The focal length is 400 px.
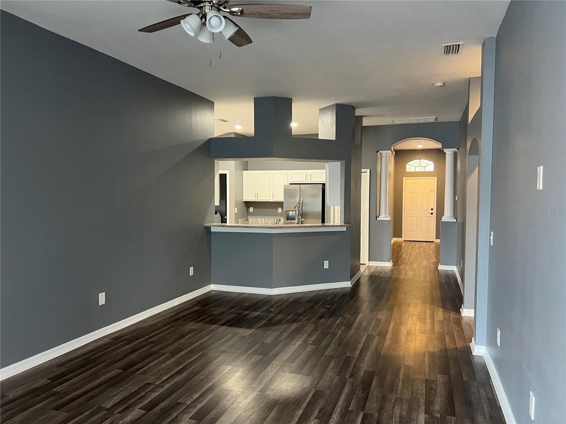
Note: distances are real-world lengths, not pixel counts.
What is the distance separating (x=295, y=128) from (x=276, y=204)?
6.43 ft

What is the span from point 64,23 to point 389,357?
389 centimetres

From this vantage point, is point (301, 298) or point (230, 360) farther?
point (301, 298)

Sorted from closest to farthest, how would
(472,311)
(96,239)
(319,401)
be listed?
(319,401) < (96,239) < (472,311)

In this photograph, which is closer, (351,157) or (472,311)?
(472,311)

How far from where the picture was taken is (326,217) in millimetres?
7477

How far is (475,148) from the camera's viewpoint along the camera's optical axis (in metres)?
4.36

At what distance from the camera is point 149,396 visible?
2762 mm

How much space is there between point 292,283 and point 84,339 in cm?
289

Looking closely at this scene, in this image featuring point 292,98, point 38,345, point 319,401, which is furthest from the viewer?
point 292,98

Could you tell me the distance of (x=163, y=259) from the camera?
4.88 metres

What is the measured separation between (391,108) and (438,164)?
6324 millimetres

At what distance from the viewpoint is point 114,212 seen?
4.10 meters

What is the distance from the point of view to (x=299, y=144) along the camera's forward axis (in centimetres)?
577

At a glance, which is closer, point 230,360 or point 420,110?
point 230,360

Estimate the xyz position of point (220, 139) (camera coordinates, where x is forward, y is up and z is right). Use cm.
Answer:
(582, 105, -90)

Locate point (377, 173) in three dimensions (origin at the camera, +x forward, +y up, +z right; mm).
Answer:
(8000, 764, 1876)

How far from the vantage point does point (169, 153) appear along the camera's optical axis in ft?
16.1

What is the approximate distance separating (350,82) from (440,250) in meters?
4.18

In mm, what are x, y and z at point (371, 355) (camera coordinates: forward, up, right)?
(3527, -1265, 777)

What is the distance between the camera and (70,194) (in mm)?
3584

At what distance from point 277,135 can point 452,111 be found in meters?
2.97

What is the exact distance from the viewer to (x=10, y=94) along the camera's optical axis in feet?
10.00
